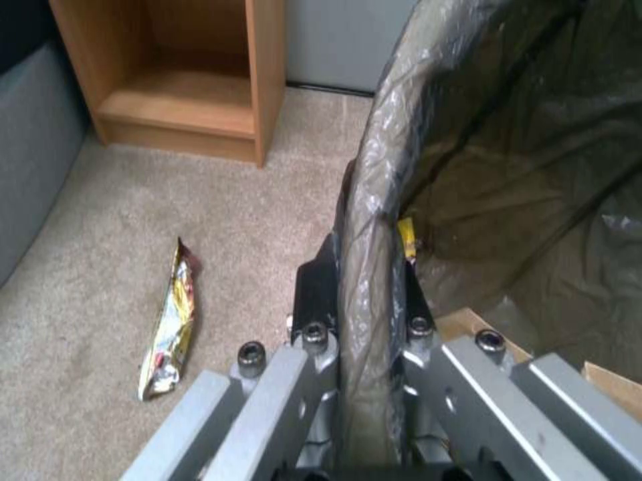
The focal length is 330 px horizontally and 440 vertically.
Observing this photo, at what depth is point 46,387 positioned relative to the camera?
0.474m

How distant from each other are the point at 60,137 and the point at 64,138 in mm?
10

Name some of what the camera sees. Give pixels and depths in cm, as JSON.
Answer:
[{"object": "snack wrapper", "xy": [168, 314], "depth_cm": 55.0}]

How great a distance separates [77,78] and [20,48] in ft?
0.469

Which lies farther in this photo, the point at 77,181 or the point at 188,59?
the point at 188,59

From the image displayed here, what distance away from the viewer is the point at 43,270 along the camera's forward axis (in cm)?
57.9

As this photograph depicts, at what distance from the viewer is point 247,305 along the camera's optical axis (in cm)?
57.6

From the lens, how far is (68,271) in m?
0.583

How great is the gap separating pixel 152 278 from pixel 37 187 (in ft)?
0.849

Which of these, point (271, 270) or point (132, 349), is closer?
point (132, 349)

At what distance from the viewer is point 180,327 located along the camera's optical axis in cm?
53.3

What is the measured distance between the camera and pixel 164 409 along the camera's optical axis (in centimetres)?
47.6

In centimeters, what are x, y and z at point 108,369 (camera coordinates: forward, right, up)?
(49.6, -32.3, -14.2)

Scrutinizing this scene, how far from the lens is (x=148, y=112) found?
2.541ft

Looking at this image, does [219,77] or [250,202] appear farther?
[219,77]

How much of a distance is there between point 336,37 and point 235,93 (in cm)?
30.2

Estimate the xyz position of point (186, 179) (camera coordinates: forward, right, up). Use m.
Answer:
(0.757, -0.308, 0.112)

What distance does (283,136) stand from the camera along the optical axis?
867 millimetres
